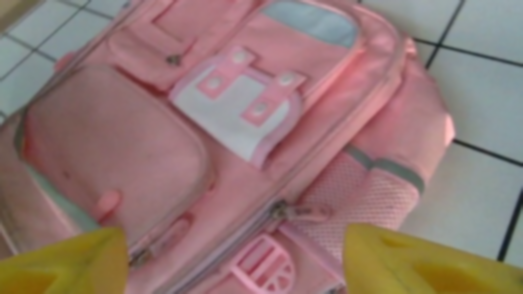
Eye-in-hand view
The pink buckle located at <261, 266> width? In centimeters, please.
3.5 cm
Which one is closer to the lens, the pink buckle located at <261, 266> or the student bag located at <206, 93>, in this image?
The pink buckle
